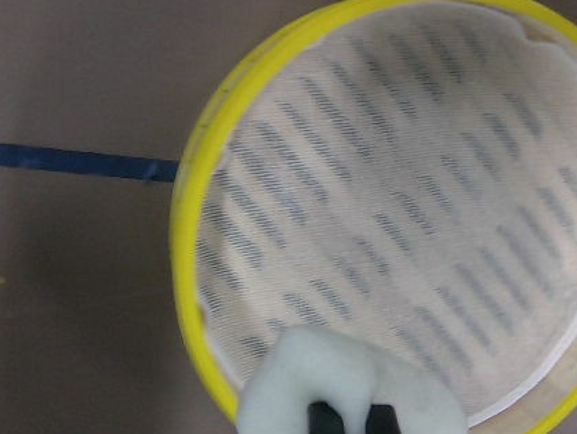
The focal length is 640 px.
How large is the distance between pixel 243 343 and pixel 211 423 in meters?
0.074

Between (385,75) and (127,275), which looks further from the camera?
(127,275)

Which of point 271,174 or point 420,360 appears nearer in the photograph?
point 271,174

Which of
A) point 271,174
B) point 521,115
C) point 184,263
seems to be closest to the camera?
point 184,263

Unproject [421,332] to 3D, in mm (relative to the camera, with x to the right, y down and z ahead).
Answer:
(66, 57, 315)

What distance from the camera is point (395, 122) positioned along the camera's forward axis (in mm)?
291

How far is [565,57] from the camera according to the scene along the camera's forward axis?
0.930 ft

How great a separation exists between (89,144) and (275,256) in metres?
0.099

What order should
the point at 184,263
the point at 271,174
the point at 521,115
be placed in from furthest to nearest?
the point at 521,115, the point at 271,174, the point at 184,263

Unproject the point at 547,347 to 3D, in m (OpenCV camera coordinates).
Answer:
(0.133, 0.067, 0.326)

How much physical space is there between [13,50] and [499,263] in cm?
24.7

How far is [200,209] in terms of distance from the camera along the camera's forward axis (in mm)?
247

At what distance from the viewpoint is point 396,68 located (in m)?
0.282

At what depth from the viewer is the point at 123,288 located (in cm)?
31.0

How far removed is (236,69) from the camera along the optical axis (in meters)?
0.287

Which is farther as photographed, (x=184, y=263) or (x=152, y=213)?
(x=152, y=213)

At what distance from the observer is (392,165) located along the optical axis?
29.6 cm

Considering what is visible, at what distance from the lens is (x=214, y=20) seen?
11.64 inches

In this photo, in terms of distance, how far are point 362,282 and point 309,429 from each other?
16.1 centimetres

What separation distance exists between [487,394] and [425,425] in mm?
169

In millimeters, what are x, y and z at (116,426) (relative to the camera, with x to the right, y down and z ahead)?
(-86, 105, 322)

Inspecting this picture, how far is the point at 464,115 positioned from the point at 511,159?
0.034m

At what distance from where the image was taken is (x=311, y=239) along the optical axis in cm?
29.1
